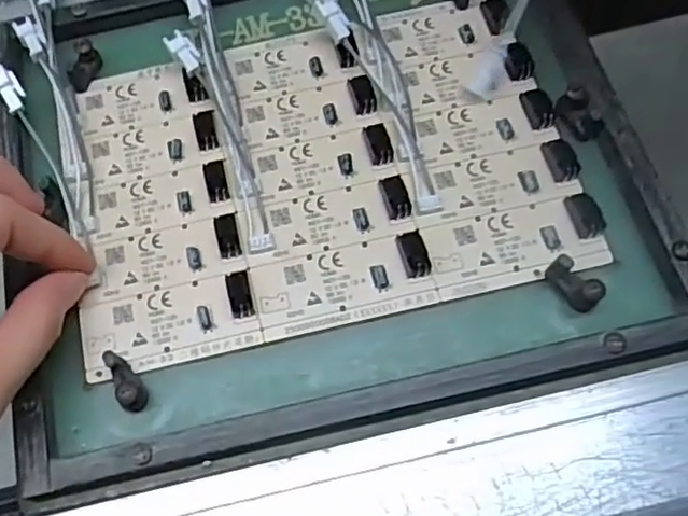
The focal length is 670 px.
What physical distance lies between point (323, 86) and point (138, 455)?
16.1 centimetres

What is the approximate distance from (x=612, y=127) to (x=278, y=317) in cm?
14.4

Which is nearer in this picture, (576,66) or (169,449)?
(169,449)

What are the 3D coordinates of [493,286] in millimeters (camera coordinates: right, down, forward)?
(54, 10, 250)

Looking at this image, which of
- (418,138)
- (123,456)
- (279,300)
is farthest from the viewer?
(418,138)

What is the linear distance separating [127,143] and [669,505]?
22.9cm

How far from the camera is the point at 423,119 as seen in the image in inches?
10.81

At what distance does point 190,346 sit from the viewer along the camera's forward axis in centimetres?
23.8

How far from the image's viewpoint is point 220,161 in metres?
0.263

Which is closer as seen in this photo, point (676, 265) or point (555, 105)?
point (676, 265)

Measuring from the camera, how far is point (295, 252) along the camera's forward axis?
25.1 centimetres

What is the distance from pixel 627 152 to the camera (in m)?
0.259

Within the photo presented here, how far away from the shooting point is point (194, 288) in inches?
9.65

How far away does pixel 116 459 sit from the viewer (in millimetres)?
213

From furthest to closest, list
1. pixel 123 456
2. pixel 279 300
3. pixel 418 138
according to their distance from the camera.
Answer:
pixel 418 138 > pixel 279 300 > pixel 123 456

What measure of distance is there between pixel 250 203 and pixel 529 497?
0.456 ft

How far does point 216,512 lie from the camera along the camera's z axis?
0.685 feet

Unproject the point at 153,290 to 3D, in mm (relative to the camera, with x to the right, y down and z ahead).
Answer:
(-71, 12, 245)

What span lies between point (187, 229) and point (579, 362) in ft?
0.479

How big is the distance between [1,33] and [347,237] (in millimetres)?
172

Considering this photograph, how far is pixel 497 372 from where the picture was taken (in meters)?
0.229

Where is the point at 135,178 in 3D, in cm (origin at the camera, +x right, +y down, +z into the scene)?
(-8.4, -3.2, 26.2)

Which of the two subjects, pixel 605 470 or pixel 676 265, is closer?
pixel 605 470
